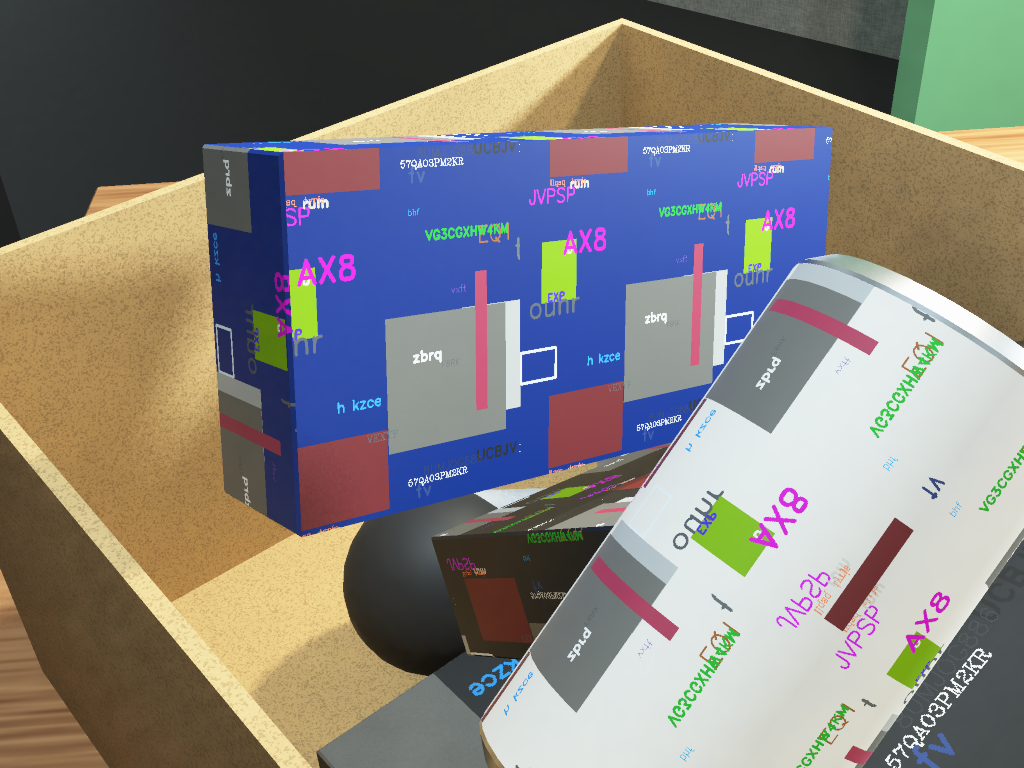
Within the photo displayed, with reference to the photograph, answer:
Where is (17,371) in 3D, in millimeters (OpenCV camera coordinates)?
(-159, -4, 395)

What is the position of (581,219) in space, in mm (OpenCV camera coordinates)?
(18, -41, 310)

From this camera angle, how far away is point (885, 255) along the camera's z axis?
17.64 inches

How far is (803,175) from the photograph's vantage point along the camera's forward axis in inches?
14.16

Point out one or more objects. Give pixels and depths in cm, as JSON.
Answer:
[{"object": "box", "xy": [485, 301], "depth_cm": 29.6}]

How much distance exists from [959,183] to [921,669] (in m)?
0.231

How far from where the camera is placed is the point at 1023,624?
277 millimetres

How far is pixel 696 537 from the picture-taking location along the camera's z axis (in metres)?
0.225

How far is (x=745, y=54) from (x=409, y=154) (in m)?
2.949

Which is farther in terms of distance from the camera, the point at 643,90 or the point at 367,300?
the point at 643,90

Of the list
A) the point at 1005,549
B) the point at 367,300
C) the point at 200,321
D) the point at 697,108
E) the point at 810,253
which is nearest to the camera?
the point at 1005,549

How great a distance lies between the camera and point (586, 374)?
1.054 ft

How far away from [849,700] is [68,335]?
0.284m

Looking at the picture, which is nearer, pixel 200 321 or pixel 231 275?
pixel 231 275

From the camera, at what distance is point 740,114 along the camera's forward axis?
18.67 inches

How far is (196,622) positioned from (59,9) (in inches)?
136.32

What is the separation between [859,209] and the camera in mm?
448

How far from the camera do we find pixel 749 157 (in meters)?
0.344
